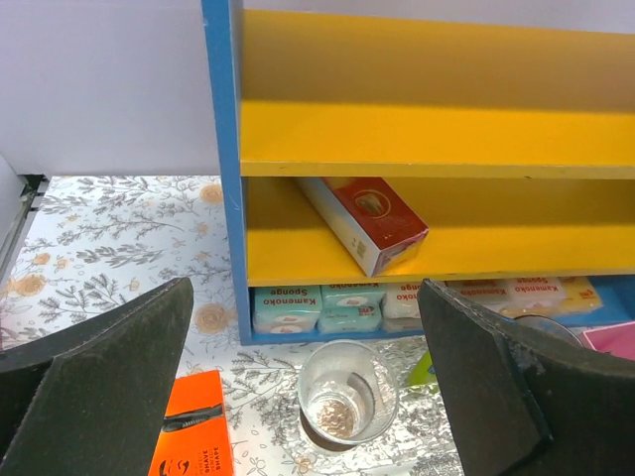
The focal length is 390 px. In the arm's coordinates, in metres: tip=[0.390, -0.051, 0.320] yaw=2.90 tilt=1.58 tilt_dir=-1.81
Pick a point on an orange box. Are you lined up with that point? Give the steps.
Orange box: at (192, 445)
Spot straight below the gripper: (274, 457)
Error right in the image ≈ -0.076 m
Error up in the image ≈ 0.003 m
Image right, in the arm's axes = (cos(yaw), sin(yaw)) = (cos(2.90), sin(2.90)) = (-0.971, 0.239)
Image up, in the arm's axes = (-sin(yaw), cos(yaw)) = (-0.239, -0.971)
Move = error right × image right + error up × image up = -0.076 × (-0.971, 0.239) + 0.003 × (-0.239, -0.971) = (0.073, -0.021) m
Target = tip + move = (0.390, -0.051) + (0.073, -0.021) = (0.463, -0.072) m
Length of the move = √(0.073² + (-0.021)²) = 0.076 m
Lined up (within 0.02 m)? 0.076 ≥ 0.02, so no
